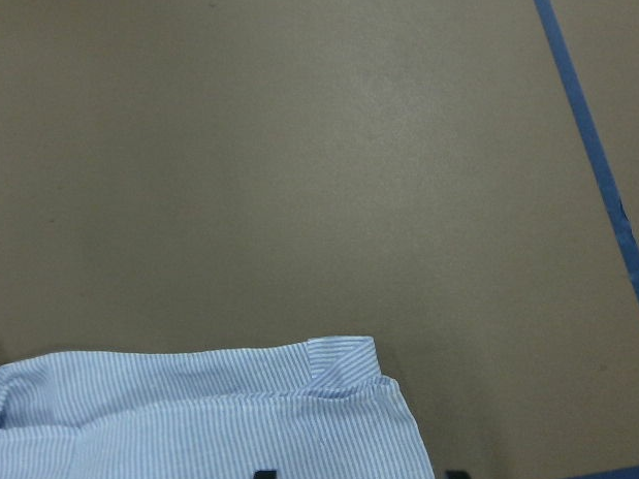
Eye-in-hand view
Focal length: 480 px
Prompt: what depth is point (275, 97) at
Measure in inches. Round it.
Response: 12

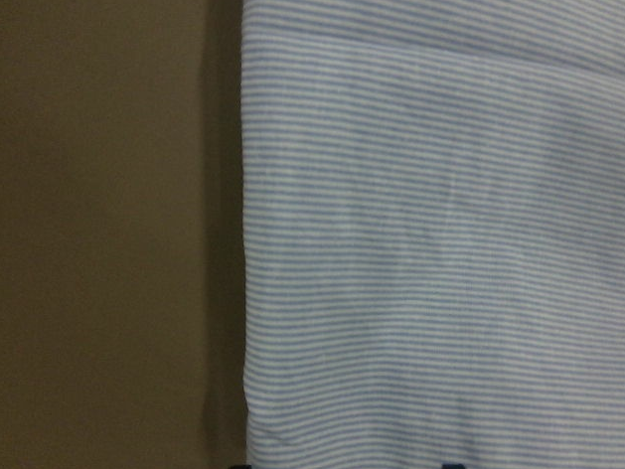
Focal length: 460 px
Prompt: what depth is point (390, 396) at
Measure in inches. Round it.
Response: 6

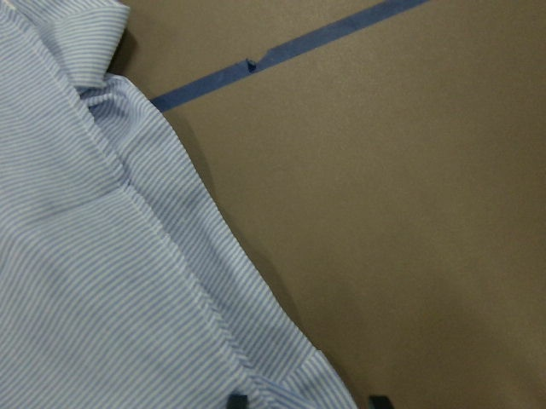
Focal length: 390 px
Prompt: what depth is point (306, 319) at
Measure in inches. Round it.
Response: 7

